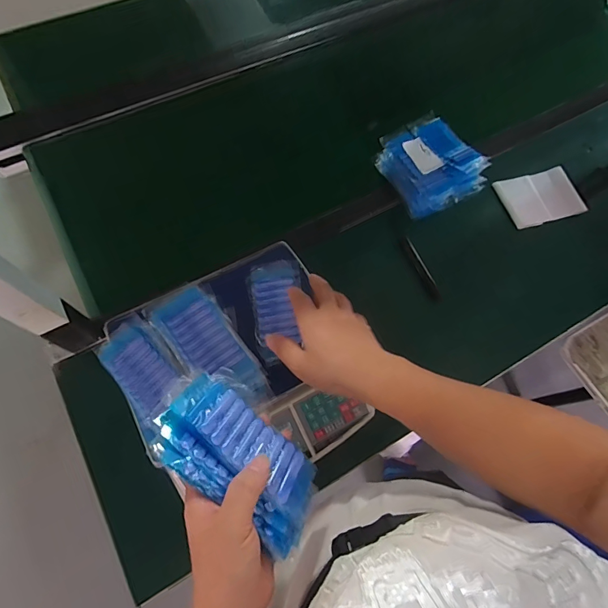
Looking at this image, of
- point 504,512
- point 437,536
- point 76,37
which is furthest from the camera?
point 76,37

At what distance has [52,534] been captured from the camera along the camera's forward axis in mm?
1385

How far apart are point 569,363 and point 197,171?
2.814ft

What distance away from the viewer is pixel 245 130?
0.93 metres

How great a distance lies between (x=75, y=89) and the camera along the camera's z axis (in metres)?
0.86

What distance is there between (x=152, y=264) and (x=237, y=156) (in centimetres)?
32.5

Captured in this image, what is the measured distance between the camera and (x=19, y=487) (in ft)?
4.49

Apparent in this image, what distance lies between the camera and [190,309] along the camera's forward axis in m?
0.47

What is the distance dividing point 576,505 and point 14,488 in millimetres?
1673

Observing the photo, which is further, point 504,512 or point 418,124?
point 418,124

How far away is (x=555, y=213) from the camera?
0.75 metres

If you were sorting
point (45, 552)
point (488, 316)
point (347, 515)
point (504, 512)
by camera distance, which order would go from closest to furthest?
point (504, 512) → point (347, 515) → point (488, 316) → point (45, 552)

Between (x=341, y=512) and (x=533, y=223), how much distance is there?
2.100 feet

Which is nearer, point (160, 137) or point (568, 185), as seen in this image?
point (568, 185)

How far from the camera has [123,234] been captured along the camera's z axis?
891mm

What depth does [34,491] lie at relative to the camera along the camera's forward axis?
1398 mm

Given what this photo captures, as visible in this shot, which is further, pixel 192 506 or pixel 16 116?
pixel 16 116

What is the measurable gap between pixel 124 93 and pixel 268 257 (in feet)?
2.16

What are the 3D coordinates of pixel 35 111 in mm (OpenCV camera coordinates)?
(-570, -408, 836)

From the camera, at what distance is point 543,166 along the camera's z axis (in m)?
0.90

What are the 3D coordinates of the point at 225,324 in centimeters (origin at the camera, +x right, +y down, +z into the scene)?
(-9.6, 2.4, 47.8)

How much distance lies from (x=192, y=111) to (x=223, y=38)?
197 millimetres

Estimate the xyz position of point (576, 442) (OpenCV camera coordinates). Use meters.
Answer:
(0.213, 0.108, 0.307)
